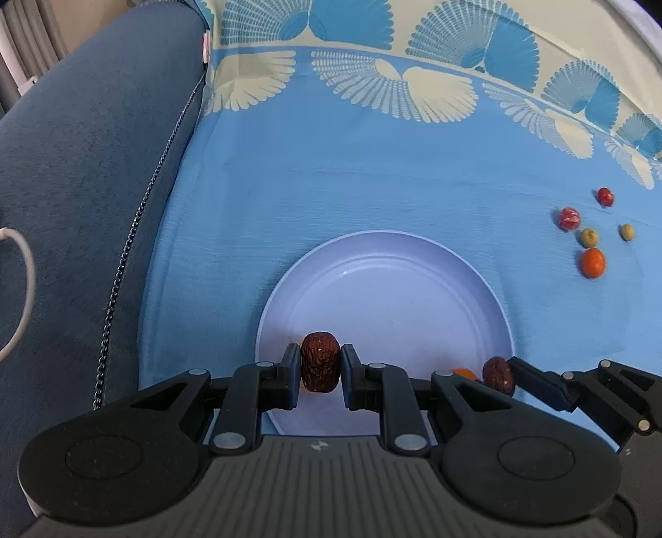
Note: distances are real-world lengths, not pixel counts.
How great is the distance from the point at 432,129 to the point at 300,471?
419 millimetres

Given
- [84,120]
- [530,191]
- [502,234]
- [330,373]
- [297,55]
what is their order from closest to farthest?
1. [330,373]
2. [84,120]
3. [502,234]
4. [530,191]
5. [297,55]

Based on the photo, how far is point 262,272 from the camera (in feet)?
0.851

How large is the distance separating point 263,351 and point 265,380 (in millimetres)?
111

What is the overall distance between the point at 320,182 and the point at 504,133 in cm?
31.5

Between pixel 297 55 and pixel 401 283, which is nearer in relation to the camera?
pixel 401 283

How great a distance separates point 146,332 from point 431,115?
1.431ft

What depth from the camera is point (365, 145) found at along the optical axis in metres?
0.341

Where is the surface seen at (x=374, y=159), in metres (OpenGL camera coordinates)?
(0.059, 0.132, -0.331)

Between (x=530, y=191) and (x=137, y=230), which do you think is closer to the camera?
(x=137, y=230)

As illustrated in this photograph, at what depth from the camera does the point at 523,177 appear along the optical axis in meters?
0.337

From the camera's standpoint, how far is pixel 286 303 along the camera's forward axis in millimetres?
231

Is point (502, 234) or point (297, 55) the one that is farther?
point (297, 55)

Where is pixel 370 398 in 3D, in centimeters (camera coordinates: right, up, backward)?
(1.6, -4.1, -9.7)

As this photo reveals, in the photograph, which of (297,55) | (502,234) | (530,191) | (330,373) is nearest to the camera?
(330,373)

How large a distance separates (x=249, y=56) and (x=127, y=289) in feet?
1.285

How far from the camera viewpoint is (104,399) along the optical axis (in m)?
0.162

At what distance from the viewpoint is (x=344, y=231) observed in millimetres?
286

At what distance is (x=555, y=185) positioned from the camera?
0.336m

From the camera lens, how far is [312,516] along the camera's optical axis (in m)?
0.040

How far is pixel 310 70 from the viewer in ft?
1.316

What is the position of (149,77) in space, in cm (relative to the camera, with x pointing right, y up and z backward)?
(-18.1, 20.7, -23.3)

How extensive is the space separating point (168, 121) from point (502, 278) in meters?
0.394
